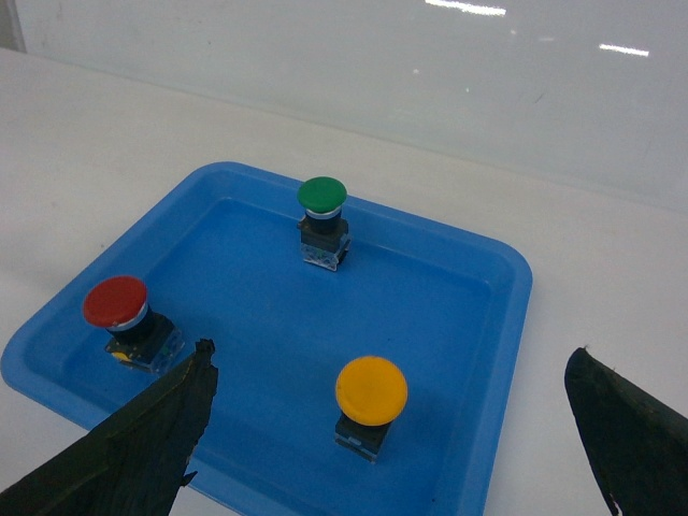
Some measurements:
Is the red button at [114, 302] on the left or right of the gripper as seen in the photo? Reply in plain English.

Left, I think.

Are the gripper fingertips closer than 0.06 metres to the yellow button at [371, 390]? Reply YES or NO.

NO.

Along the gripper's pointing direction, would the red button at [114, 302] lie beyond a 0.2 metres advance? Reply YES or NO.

NO.

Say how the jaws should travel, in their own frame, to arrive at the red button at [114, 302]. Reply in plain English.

The gripper should go 0.159 metres to the left, 0.081 metres down and 0.142 metres forward.

